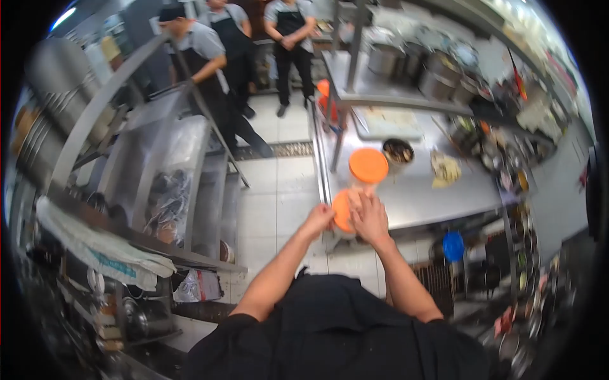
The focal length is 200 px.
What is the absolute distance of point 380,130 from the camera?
2.871 feet

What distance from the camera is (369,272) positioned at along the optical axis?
1340mm

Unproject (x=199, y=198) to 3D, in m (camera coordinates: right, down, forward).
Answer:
(-0.744, 0.044, 1.256)

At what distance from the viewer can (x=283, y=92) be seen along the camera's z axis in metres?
2.068

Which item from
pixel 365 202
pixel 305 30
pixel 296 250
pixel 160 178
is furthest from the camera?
pixel 305 30

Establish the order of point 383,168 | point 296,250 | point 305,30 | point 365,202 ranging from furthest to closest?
point 305,30 → point 383,168 → point 365,202 → point 296,250

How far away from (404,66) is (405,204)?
1.867ft

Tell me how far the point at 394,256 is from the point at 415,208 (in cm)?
45.7

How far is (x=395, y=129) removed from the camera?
0.863 meters

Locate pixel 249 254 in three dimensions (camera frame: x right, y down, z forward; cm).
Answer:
(-42.0, 48.6, 141.9)

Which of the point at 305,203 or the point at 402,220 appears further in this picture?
the point at 305,203

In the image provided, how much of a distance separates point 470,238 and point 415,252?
0.593m

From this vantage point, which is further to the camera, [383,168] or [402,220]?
[402,220]

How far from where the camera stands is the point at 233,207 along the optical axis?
1.430 meters

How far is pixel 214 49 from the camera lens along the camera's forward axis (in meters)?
0.893

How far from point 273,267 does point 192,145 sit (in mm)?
760

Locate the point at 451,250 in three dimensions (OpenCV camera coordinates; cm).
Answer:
(124.0, 49.0, 122.8)

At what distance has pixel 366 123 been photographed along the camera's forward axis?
91.6cm

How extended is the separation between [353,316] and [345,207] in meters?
0.372

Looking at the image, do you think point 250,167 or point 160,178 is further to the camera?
point 250,167

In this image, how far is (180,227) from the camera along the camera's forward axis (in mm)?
688

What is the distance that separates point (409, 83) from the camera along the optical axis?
0.554m

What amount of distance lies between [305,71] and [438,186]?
1701 millimetres
